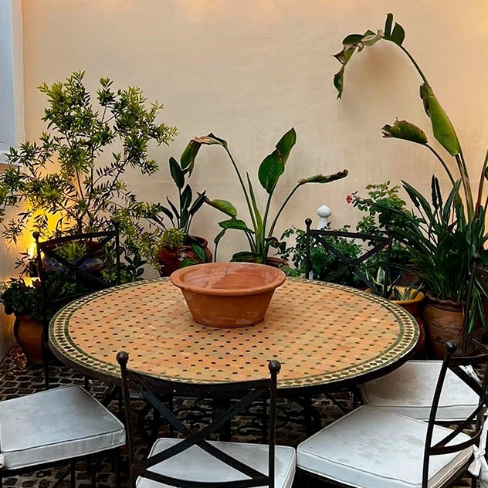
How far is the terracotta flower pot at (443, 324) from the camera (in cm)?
447.7
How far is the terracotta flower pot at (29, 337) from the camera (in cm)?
453.5
